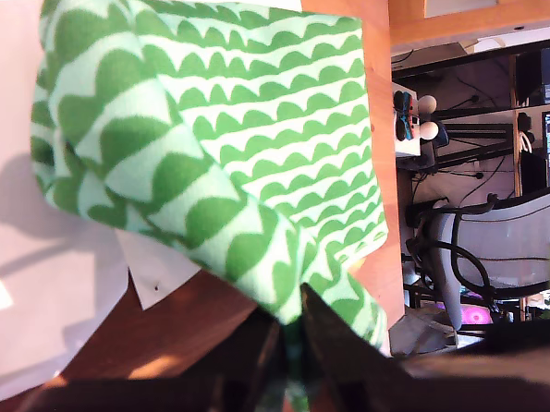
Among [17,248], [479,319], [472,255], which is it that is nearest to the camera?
[17,248]

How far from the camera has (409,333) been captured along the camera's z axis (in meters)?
3.022

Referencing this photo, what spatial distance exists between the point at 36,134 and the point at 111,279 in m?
0.060

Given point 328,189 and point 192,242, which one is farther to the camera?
point 328,189

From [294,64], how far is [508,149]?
3.212 metres

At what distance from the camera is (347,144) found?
9.58 inches

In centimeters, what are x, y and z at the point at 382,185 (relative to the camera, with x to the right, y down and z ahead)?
(11.4, -2.2, 44.2)

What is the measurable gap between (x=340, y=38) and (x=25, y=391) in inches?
8.72

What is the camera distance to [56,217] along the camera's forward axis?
0.485 ft

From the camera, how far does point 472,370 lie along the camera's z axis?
132mm

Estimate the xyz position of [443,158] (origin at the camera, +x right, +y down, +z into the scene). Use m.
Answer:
(1.270, -0.360, 3.159)

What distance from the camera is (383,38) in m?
0.466

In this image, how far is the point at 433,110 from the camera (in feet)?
6.383

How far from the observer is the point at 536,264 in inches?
78.09

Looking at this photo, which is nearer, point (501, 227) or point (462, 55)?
point (462, 55)

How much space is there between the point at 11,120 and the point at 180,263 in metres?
0.092

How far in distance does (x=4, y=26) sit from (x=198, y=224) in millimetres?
103

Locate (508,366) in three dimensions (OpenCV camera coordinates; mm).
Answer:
(78, 53, 140)

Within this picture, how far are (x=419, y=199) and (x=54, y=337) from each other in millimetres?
3417

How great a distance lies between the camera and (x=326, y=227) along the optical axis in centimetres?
24.0

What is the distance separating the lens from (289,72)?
0.216m

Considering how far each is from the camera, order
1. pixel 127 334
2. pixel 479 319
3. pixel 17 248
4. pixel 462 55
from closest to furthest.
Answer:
pixel 17 248 < pixel 127 334 < pixel 462 55 < pixel 479 319

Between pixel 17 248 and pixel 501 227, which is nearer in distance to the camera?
pixel 17 248
